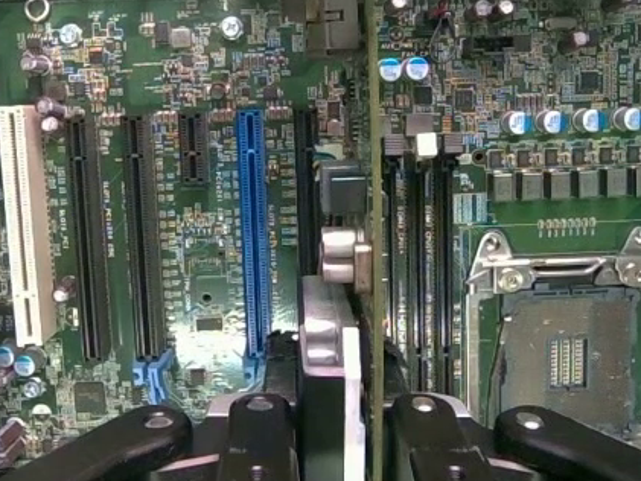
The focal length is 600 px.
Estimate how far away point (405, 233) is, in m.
0.22
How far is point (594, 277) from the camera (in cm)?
22.1
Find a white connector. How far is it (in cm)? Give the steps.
Pixel: (20, 142)
Edges: (17, 107), (37, 345)
Span in the image = √((37 - 17)² + (345 - 107)²) = 239 px
Real span ≈ 8.4 cm
Distance from the camera = focal length · real span / span in the image = 600 · 8.4 / 239 = 21.1 cm
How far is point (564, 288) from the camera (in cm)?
22.1
